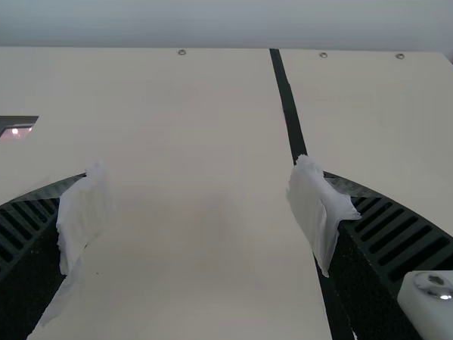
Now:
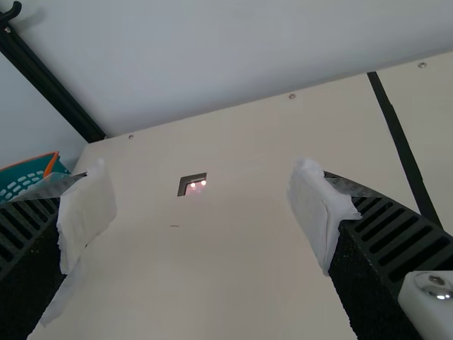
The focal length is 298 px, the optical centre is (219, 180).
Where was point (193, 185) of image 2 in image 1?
[15, 131]
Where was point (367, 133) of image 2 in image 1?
[258, 108]
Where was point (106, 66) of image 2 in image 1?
out of view
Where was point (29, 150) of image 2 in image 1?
out of view
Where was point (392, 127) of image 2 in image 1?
[287, 107]
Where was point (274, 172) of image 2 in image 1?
[136, 131]
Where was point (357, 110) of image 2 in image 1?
[252, 82]
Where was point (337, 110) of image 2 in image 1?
[231, 77]
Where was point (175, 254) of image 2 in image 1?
out of view
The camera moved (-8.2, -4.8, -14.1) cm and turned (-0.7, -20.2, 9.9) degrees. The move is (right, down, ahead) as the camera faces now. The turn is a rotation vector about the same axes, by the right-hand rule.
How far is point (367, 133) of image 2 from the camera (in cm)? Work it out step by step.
Match in image 1: (258, 108)
Lens distortion: small
Without the rotation = (258, 108) rotated by (0.7, 20.2, -9.9) degrees = (359, 80)
Disparity in y = 80 − 133 = -53 px
Pixels from centre = 80 − 180 = -100 px
Depth = (focal length × move down − pixels from centre × move ahead) ÷ disparity = (298 × (-4.8) − (-100) × (-14.1)) ÷ (-53) = (-1430.4 − 1410) ÷ (-53) = -2840.4 ÷ (-53) = 53.6 cm
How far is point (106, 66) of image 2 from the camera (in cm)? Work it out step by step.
Match in image 1: out of view, so can't triangulate
Estimated depth ≈ 73.9 cm
